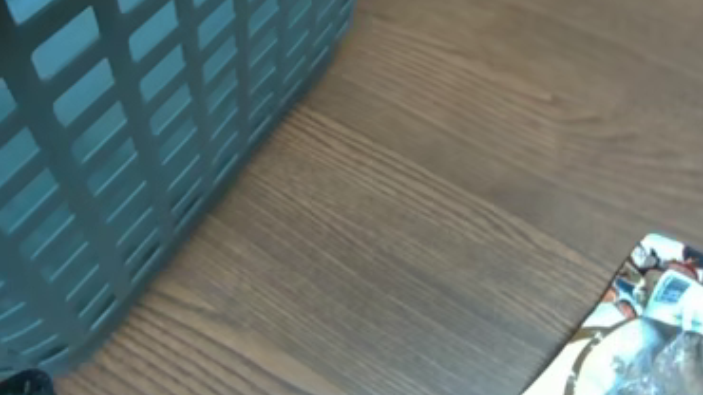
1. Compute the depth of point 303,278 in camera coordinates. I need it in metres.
0.387
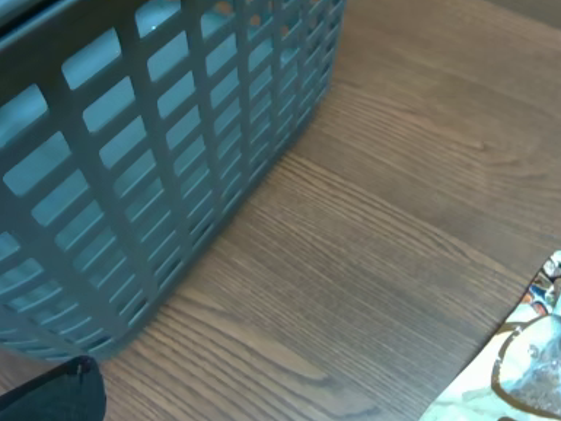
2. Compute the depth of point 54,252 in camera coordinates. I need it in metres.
0.230
